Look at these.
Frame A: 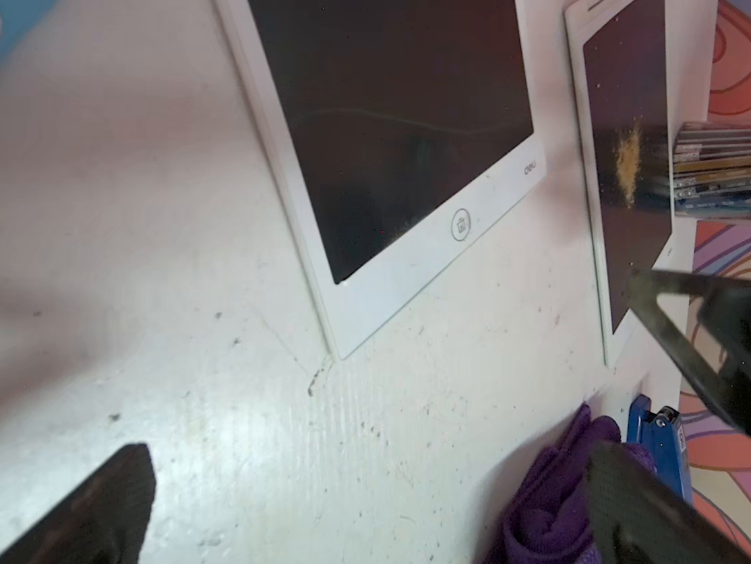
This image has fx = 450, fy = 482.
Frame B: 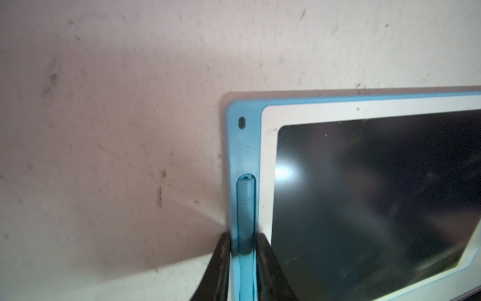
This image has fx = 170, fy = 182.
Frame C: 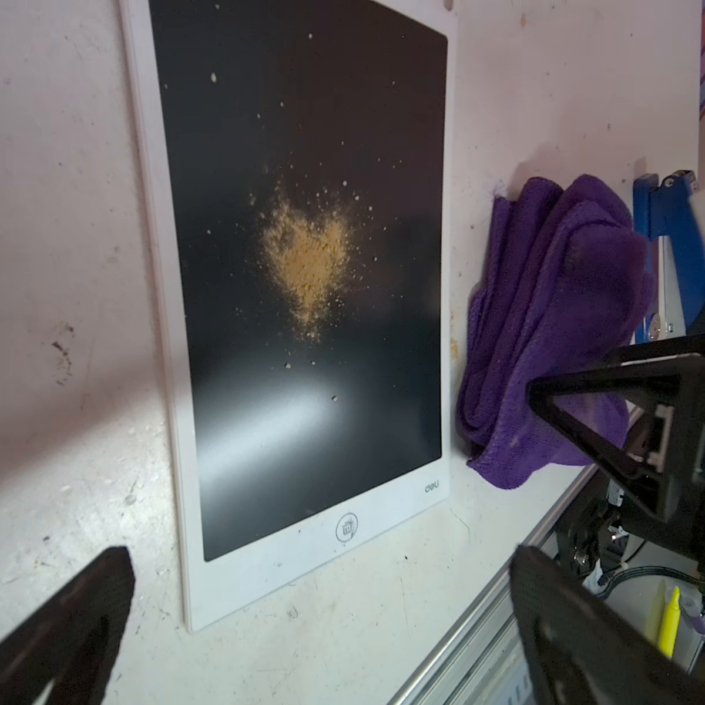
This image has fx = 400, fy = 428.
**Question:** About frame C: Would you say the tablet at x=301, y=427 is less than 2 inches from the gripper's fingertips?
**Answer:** No.

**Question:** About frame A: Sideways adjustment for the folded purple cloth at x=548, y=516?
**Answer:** Probably 4.1 inches to the right.

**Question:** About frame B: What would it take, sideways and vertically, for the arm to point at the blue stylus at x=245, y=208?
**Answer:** Move the gripper 0.1 inches to the right and 0.9 inches up.

